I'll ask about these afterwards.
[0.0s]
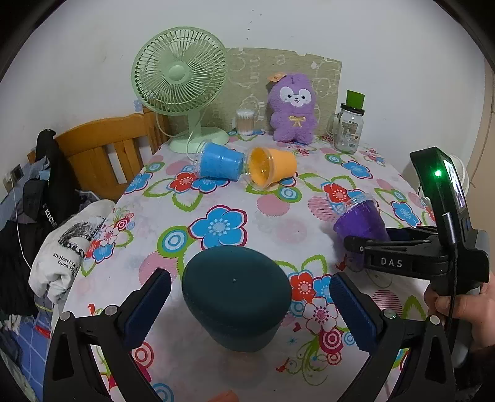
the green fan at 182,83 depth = 30.2 cm
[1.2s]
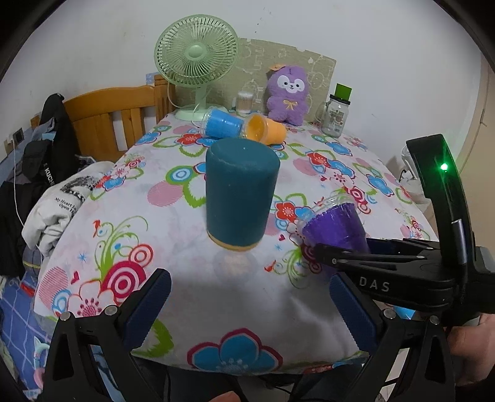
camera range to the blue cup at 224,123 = 37.1 cm
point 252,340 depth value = 14.0 cm
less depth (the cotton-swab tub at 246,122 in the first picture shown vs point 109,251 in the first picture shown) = Point 109,251 in the first picture shown
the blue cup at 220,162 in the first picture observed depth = 32.4 cm
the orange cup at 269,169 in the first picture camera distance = 30.8 cm
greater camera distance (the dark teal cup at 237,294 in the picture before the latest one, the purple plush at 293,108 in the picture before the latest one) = The purple plush
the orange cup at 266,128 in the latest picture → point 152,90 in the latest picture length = 48.7 cm
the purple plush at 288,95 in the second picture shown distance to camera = 50.2 cm
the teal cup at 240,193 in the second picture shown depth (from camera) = 14.9 cm
